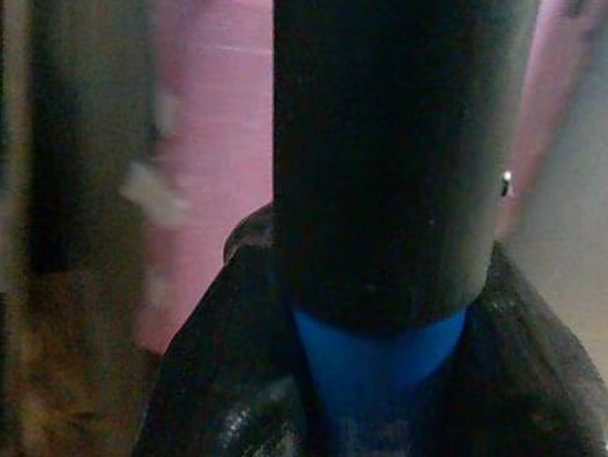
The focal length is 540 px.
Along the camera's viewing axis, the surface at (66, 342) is 822 mm out.
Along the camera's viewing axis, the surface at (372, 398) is 63 mm out.
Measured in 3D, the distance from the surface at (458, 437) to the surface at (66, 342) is 853 mm.
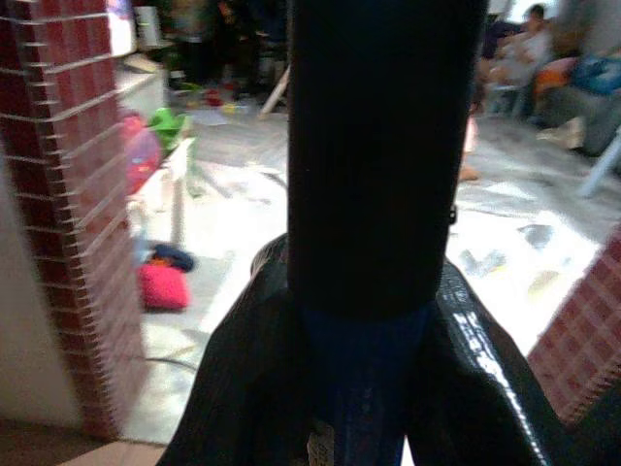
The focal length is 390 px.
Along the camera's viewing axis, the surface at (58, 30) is 423 mm out.
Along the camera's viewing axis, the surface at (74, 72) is 460 mm out.
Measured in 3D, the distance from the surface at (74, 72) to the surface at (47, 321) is 380 mm.
